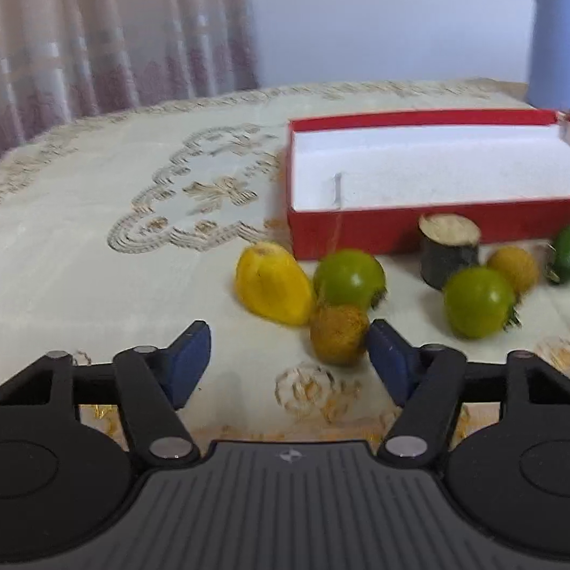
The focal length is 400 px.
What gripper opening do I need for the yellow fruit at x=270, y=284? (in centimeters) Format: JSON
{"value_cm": 4.1}
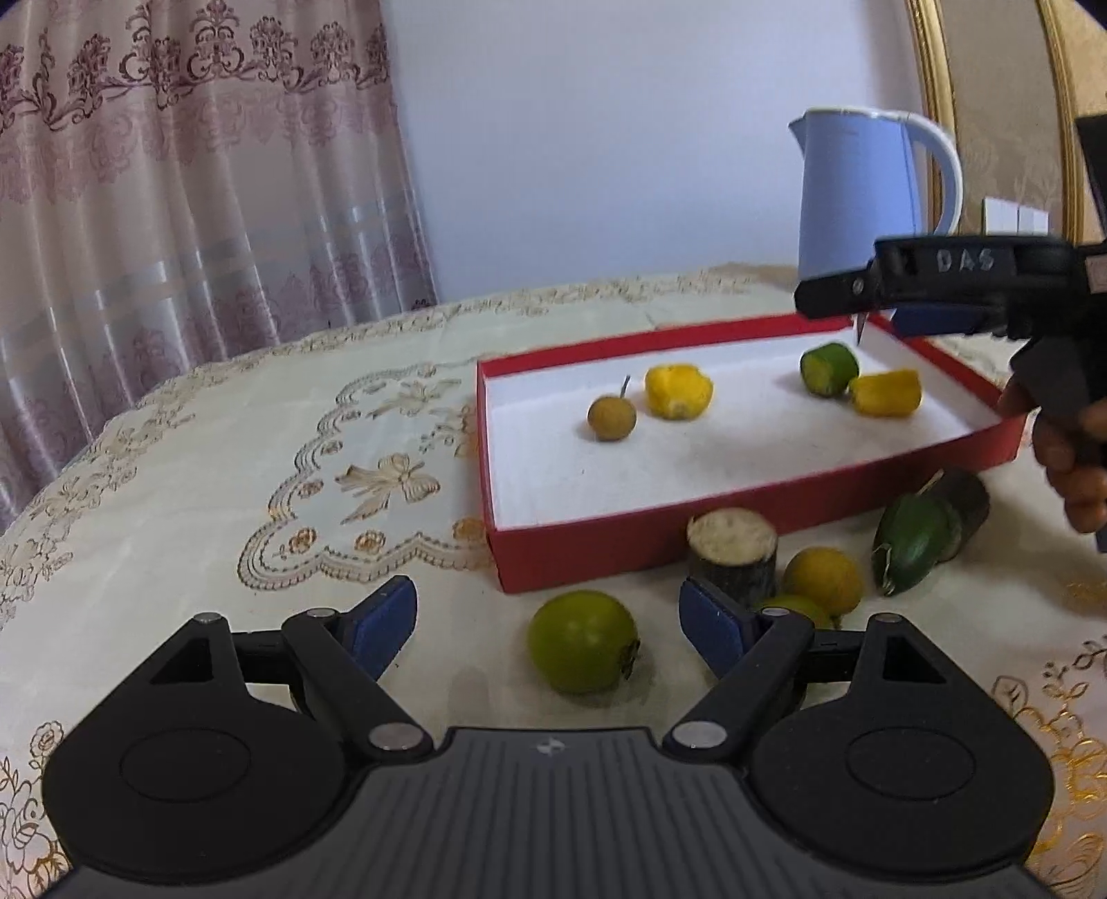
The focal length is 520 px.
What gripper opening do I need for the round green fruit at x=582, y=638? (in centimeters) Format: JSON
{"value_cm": 3.5}
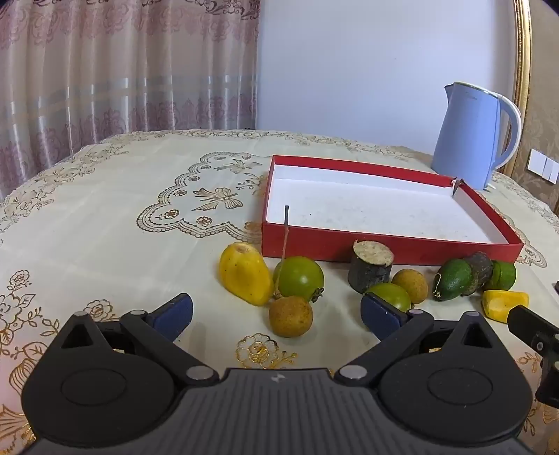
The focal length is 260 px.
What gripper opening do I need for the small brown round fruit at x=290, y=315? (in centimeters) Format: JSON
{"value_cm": 2.7}
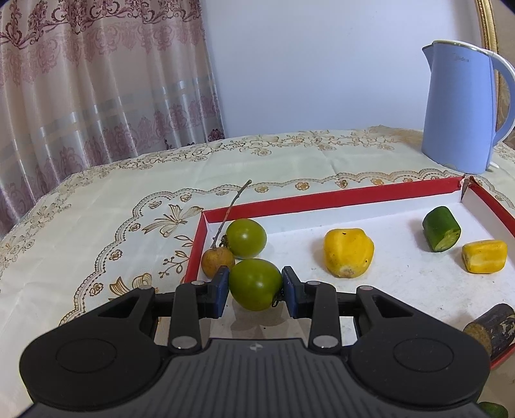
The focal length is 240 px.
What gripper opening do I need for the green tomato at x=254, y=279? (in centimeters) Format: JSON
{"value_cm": 2.8}
